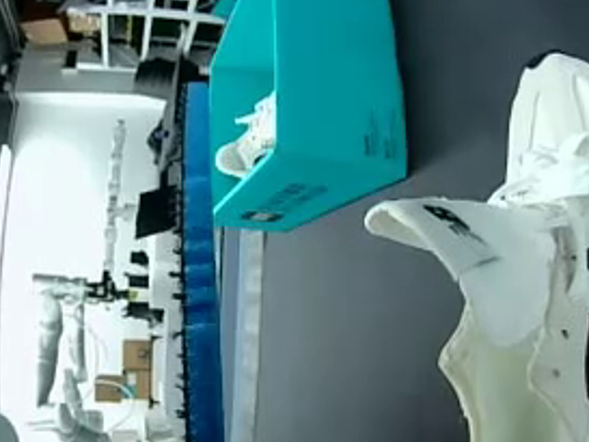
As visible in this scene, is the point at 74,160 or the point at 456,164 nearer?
the point at 456,164

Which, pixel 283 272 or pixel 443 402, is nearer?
pixel 443 402

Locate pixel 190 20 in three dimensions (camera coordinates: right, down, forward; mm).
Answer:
(-887, -1944, 3951)

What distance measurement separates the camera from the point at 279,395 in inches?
28.04

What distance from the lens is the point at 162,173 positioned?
4446 mm

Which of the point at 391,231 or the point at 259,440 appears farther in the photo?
the point at 259,440

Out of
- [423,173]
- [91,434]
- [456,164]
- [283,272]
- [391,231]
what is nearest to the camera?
[391,231]

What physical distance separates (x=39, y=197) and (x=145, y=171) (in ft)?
3.941

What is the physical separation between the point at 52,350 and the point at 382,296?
4.646 ft

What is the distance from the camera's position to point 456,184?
37.4 centimetres

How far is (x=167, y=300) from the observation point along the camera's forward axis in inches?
79.44

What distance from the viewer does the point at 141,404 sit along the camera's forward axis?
411.4 centimetres

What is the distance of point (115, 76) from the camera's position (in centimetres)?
469.7

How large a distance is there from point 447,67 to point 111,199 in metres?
3.943

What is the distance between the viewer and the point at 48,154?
14.576ft

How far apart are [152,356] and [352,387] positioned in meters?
4.193

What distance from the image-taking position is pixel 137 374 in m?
4.164

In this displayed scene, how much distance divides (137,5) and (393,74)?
3.858 m

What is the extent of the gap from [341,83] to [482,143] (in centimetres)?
15.2

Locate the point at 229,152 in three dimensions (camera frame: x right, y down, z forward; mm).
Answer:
(-95, -106, 681)

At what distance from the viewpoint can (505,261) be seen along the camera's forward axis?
147 mm

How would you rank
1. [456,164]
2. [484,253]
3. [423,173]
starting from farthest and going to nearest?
[423,173] → [456,164] → [484,253]

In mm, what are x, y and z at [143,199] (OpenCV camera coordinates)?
(-450, -74, 1318)
